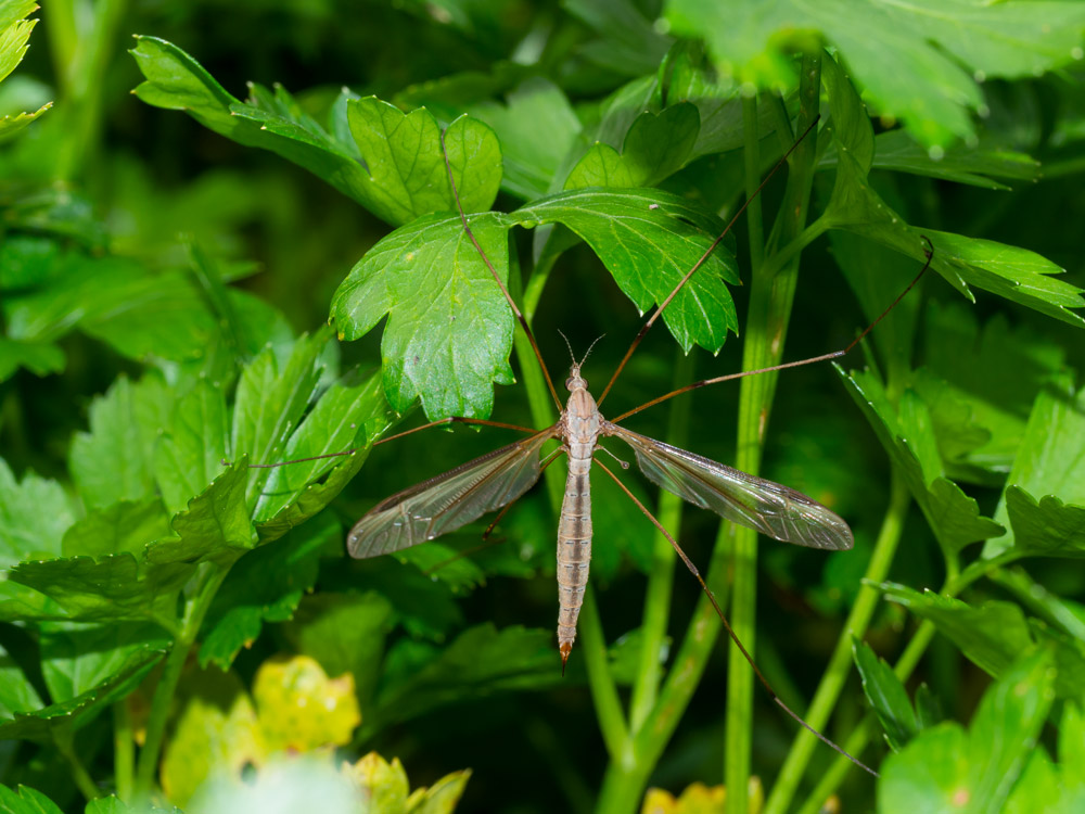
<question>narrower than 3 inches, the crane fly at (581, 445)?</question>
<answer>Yes</answer>
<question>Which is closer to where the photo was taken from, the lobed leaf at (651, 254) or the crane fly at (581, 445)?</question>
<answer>The lobed leaf is nearer the lens.</answer>
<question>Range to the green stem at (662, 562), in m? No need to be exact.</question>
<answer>0.14 meters.</answer>
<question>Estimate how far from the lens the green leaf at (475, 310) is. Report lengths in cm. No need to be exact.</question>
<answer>Approximately 12 centimeters.</answer>
